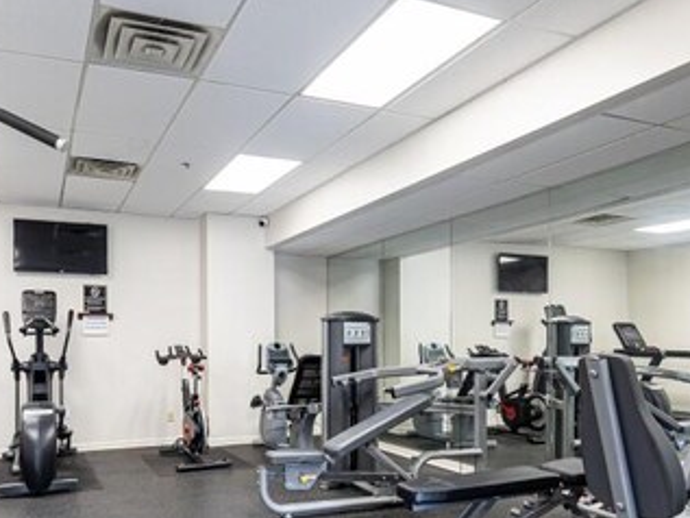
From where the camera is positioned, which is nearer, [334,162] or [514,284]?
[334,162]

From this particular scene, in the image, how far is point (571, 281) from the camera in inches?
287

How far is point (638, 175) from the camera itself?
4.67 meters

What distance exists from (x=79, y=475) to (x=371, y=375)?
10.0 feet

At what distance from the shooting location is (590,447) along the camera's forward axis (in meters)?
2.48

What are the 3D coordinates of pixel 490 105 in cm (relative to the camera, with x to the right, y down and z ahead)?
(86, -89, 384)

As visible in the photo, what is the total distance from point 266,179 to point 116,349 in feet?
9.28

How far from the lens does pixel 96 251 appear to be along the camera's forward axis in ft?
22.5

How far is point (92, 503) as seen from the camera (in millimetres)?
4344

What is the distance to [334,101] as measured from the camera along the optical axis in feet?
13.1

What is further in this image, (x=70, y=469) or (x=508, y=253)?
(x=508, y=253)

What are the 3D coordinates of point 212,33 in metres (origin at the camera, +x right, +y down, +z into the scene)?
(-0.67, -1.10, 3.16)

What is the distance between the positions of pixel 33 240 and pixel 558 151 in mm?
5428

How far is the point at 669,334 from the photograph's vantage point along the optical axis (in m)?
6.47

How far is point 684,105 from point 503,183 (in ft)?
5.34

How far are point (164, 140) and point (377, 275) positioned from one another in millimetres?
3996

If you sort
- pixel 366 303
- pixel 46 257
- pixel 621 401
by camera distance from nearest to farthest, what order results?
pixel 621 401, pixel 46 257, pixel 366 303

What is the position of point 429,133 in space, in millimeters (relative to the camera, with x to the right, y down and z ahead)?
(579, -842, 4421)

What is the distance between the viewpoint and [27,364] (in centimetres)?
563

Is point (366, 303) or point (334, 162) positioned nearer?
point (334, 162)

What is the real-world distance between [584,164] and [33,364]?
510cm

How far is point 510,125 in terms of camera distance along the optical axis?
144 inches

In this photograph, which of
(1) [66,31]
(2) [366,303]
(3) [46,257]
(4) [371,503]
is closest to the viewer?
(1) [66,31]
